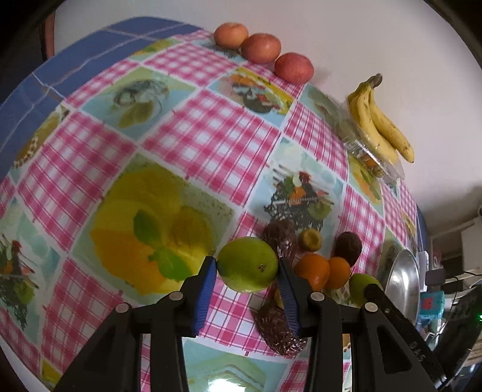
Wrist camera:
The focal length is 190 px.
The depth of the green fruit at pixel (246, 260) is 10.5 centimetres.
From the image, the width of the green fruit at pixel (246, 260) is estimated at 3.8 centimetres.
